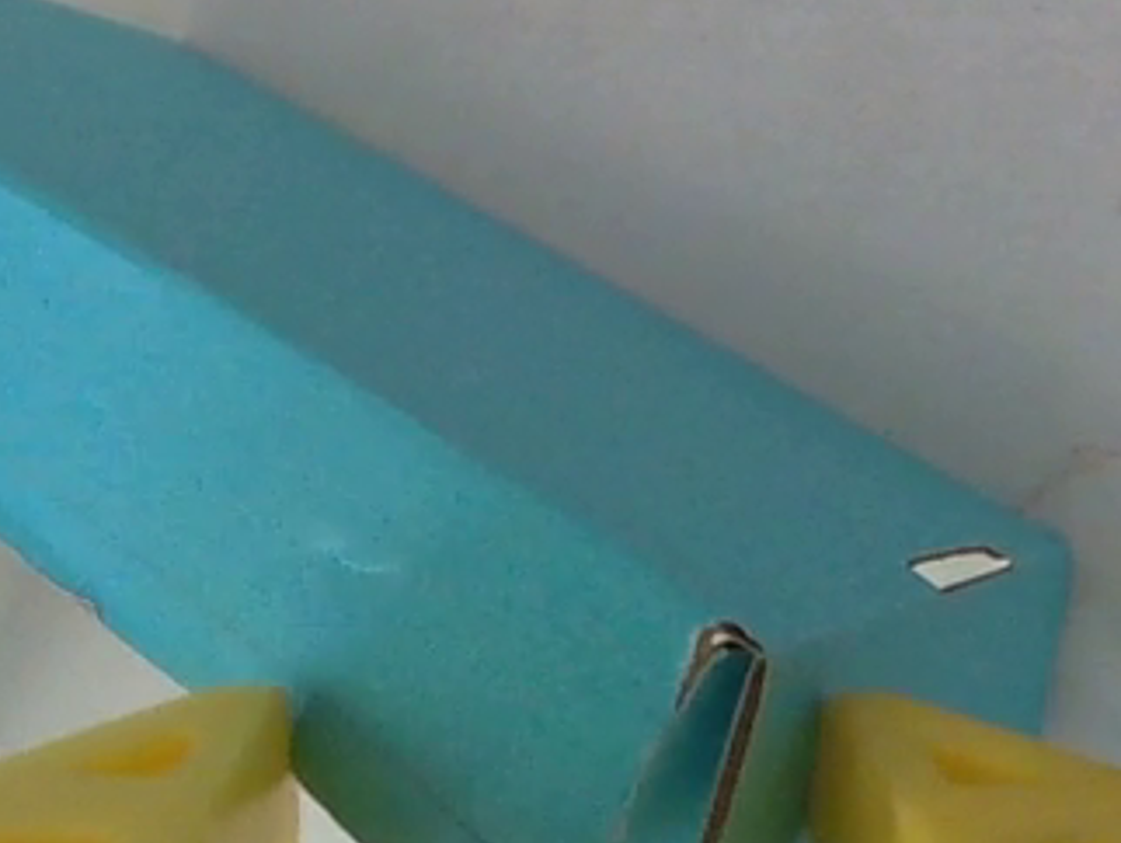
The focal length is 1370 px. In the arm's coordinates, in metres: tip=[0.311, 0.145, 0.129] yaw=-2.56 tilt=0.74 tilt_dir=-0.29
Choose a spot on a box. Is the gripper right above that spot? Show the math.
Box: pixel (353, 451)
Going straight down, the gripper lands at: (562, 757)
Gap right in the image ≈ -0.013 m
Gap up in the image ≈ 0.020 m
Image right, in the arm's axes = (cos(yaw), sin(yaw)) = (cos(-2.56), sin(-2.56)) = (-0.836, -0.549)
Image up, in the arm's axes = (-sin(yaw), cos(yaw)) = (0.549, -0.836)
Move = gap right × image right + gap up × image up = -0.013 × (-0.836, -0.549) + 0.020 × (0.549, -0.836) = (0.022, -0.010) m
Goal = tip + move = (0.311, 0.145) + (0.022, -0.010) = (0.333, 0.135) m
Distance to move = √(0.022² + (-0.010)²) = 0.024 m
Lined up (within 0.02 m)? 0.024 ≥ 0.02, so no
